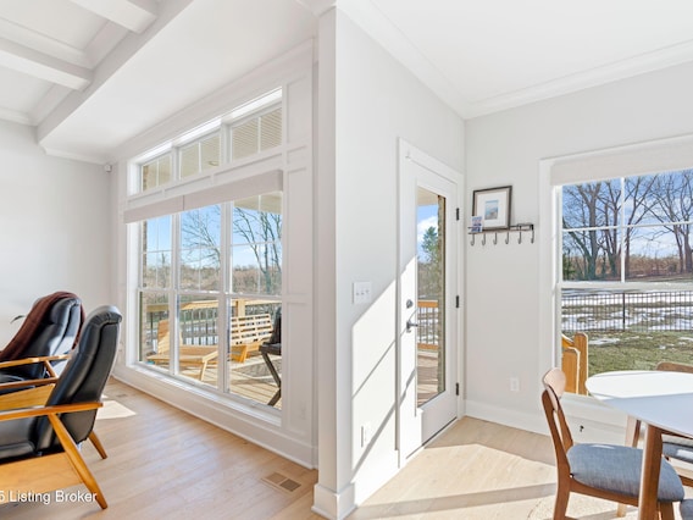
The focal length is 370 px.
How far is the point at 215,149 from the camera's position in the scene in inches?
132

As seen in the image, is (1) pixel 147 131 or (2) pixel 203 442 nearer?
(2) pixel 203 442

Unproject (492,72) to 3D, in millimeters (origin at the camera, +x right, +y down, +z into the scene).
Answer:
(1041, -1335, 2616)

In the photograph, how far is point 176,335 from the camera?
3.75 m

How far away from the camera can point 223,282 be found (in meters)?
3.15

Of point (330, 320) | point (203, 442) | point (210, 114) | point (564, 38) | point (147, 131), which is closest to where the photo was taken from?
point (330, 320)

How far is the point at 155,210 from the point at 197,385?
176 centimetres

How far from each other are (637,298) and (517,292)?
771 mm

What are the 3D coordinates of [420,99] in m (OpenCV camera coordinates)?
(0.53, -1.14, 2.61)

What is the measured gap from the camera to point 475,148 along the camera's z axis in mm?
3178

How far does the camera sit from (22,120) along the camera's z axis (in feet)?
13.1

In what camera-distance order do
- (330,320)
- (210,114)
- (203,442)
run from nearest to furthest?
(330,320) < (203,442) < (210,114)

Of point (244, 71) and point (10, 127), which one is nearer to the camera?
point (244, 71)

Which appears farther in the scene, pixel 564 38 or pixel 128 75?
pixel 128 75

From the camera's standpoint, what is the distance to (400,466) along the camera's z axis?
2293mm

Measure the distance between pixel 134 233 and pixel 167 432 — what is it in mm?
2426

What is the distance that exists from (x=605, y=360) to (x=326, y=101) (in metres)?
2.69

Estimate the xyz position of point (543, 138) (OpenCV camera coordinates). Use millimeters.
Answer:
(1534, -944, 2849)

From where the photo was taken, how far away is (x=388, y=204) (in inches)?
89.7

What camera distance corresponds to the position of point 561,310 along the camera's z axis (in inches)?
112

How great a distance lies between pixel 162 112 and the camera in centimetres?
344

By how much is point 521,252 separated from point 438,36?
1687 mm

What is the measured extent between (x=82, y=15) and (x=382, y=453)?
3.42 metres
